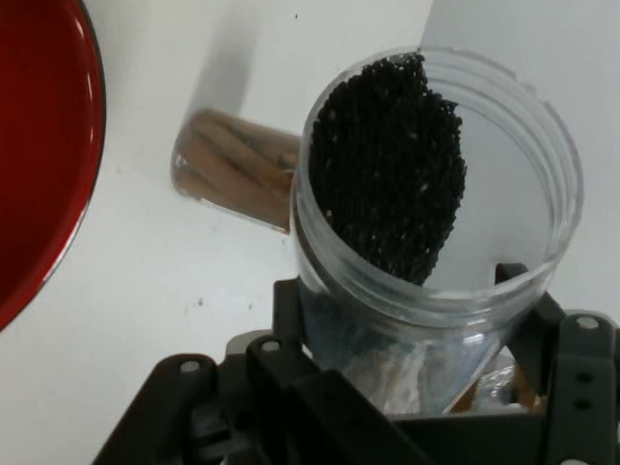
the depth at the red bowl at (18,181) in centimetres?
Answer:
about 26.8 centimetres
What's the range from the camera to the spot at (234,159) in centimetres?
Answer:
about 41.8 centimetres
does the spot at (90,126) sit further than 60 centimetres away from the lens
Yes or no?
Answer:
no
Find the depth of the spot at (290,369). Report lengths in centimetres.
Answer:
about 13.3 centimetres
